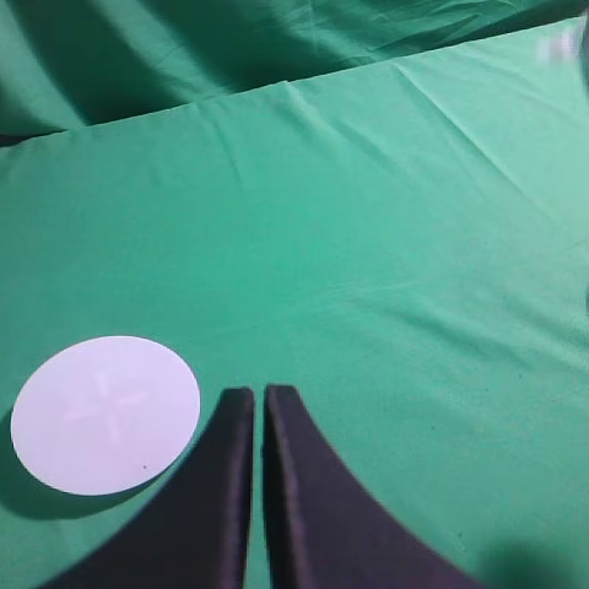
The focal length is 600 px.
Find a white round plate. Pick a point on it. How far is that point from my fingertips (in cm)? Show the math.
Where the fingertips would meet: pixel (262, 433), depth: about 12.0 cm
White round plate: pixel (104, 416), depth: about 38.5 cm
Forward = object depth - fingertip depth = 38.5 - 12.0 = 26.5 cm
Right of the fingertips: about -9.5 cm
Down from the fingertips: about 5.9 cm
Straight-line distance = sqrt(forward^2 + right^2 + down^2) = sqrt(26.5^2 + (-9.5)^2 + 5.9^2) = 28.8 cm
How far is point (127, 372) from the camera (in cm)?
41.0
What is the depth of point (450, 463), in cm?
34.4
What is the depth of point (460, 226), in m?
0.49
